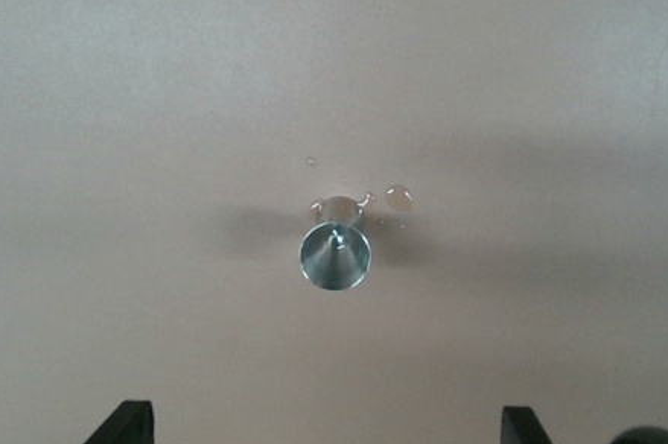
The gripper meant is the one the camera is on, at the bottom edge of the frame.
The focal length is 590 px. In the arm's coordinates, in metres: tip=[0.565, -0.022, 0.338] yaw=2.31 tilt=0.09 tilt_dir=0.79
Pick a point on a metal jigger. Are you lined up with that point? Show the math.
Metal jigger: at (337, 254)
Spot straight below the gripper: (347, 240)
Gap right in the picture ≈ -0.007 m
Gap up in the picture ≈ -0.010 m
Picture right, in the arm's axes = (cos(yaw), sin(yaw)) = (cos(2.31), sin(2.31)) = (-0.674, 0.739)
Picture up, in the arm's axes = (-sin(yaw), cos(yaw)) = (-0.739, -0.674)
Move = gap right * picture right + gap up * picture up = -0.007 * (-0.674, 0.739) + (-0.010) * (-0.739, -0.674) = (0.012, 0.002) m
Goal = tip + move = (0.565, -0.022) + (0.012, 0.002) = (0.577, -0.020) m
Distance to move = sqrt(0.012^2 + 0.002^2) = 0.012 m
Lined up (within 0.02 m)? 0.012 < 0.02, so yes
